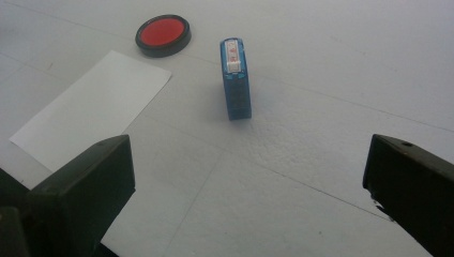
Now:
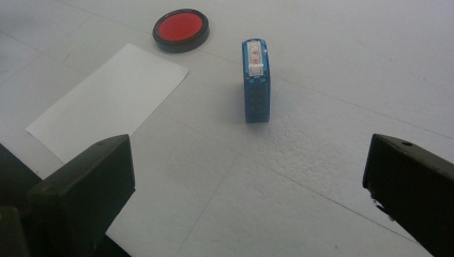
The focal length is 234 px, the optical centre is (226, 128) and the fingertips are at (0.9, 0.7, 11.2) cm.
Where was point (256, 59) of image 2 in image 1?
[233, 56]
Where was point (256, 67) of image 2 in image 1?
[234, 64]
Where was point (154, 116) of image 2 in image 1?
[139, 119]
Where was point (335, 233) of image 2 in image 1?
[319, 220]
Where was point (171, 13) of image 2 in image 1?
[153, 19]
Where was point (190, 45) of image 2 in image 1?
[172, 49]
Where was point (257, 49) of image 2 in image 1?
[234, 47]
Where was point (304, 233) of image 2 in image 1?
[289, 222]
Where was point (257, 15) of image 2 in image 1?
[236, 17]
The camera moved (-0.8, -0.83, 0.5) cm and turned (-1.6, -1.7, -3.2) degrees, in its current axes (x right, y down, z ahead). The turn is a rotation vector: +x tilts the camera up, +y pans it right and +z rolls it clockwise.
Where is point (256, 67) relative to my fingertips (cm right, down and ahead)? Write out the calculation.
Match in image 1: (234, 64)
Lens distortion: small
With the camera's turn undone = (234, 64) rotated by (1.6, 1.7, 3.2) degrees = (245, 58)
Parallax in x = 245 - 256 = -11 px
Pixels from centre = 245 - 226 = 19 px
Depth = (focal length * move right - pixels from centre * move ahead) / parallax = (234 * (-0.8) - 19 * 0.5) / (-11) = (-187.2 - 9.5) / (-11) = -196.7 / (-11) = 17.9 cm
Right of the camera = (x - centre x) * depth / focal length = (256 - 226) * 17.9 / 234 = 2.3 cm
Down from the camera = (y - centre y) * depth / focal length = (67 - 128) * 17.9 / 234 = -4.7 cm
From the fingertips = (right, down, depth) - fingertips = (2.3, -4.7, 17.9) - (0.9, 0.7, 11.2) = (1.4, -5.4, 6.7) cm
Between the fingers? no
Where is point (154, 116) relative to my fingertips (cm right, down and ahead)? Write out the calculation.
Match in image 1: (139, 119)
Lens distortion: small
With the camera's turn undone = (139, 119) rotated by (1.6, 1.7, 3.2) degrees = (147, 108)
Parallax in y = 108 - 116 = -8 px, too small to triangulate
Estimated depth: about 23.1 cm
Right of the camera = (x - centre x) * depth / focal length = (154 - 226) * 23.1 / 234 = -7.1 cm
Down from the camera = (y - centre y) * depth / focal length = (116 - 128) * 23.1 / 234 = -1.2 cm
From the fingertips = (right, down, depth) - fingertips = (-7.1, -1.2, 23.1) - (0.9, 0.7, 11.2) = (-8.0, -1.9, 11.9) cm
Between the fingers? no
